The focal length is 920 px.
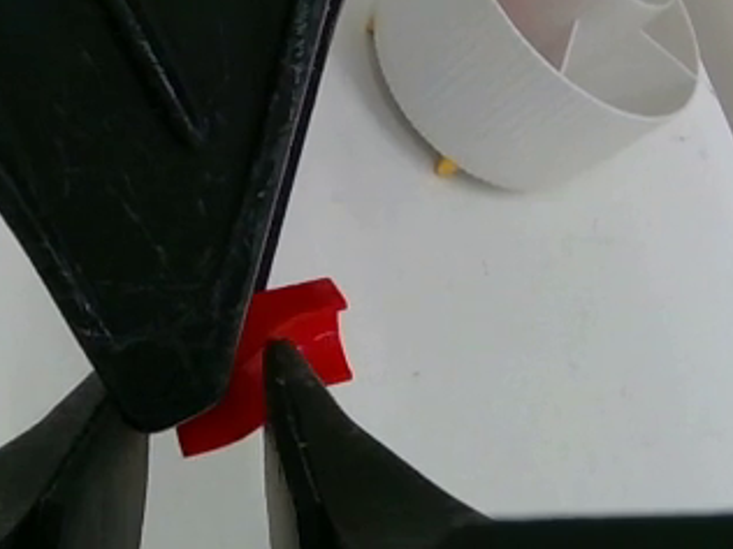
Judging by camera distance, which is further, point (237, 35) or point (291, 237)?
point (291, 237)

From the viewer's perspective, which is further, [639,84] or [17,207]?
[639,84]

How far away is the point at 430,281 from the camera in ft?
1.459

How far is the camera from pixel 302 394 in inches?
4.57

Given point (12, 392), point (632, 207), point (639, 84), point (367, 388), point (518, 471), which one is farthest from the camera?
point (632, 207)

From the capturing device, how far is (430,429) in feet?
1.337

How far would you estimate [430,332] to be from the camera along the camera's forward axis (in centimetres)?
43.1

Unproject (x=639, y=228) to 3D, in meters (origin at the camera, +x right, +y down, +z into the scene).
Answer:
(0.157, -0.028, 0.562)

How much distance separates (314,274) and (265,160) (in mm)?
298

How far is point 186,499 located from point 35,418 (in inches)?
2.44

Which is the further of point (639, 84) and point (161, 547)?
point (639, 84)

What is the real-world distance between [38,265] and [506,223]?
405 millimetres

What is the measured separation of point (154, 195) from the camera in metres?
0.108

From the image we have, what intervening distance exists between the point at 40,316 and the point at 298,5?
0.821 feet

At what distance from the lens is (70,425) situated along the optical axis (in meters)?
0.103

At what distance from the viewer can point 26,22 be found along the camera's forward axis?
10.2cm

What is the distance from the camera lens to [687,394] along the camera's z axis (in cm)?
52.3

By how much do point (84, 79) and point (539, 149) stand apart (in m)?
0.364

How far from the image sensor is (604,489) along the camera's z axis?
45.5cm

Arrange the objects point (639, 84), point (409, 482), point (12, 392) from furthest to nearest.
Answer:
point (639, 84) → point (12, 392) → point (409, 482)

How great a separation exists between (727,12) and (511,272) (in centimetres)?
36.9

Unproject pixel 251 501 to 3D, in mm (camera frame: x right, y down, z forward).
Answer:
(-43, 85, 344)

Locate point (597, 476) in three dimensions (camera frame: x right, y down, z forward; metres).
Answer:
(0.108, 0.095, 0.455)
